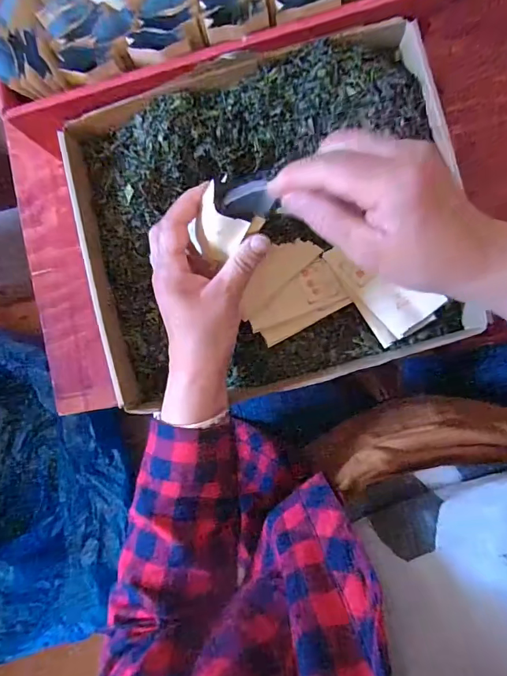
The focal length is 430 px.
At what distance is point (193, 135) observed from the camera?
1.304ft

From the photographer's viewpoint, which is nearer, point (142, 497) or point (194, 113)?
point (142, 497)

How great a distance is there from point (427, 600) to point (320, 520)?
7.5 centimetres

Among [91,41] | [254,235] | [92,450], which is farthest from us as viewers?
[92,450]

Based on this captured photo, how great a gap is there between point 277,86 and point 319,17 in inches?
2.32

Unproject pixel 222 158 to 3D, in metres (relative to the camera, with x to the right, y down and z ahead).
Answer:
(-0.029, -0.171, 0.408)

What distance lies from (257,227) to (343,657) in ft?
0.86

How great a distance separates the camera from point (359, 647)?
0.20 metres

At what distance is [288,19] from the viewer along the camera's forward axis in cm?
34.7

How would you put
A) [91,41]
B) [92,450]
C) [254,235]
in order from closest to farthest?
[254,235], [91,41], [92,450]

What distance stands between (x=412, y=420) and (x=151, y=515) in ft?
0.80

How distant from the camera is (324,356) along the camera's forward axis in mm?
387

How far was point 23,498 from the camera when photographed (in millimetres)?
608

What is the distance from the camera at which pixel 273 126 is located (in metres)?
0.40

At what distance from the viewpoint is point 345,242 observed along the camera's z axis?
9.98 inches

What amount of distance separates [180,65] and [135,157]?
8.9cm

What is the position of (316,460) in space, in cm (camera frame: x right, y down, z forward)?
(6.2, 12.2, 42.8)

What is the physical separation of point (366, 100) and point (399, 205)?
0.20m

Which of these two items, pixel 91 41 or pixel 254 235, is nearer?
pixel 254 235

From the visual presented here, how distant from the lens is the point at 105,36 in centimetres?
36.0

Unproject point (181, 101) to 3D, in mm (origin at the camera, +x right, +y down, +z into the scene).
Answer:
(-66, -214, 389)

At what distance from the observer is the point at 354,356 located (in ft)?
1.26

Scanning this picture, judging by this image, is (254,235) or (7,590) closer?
(254,235)
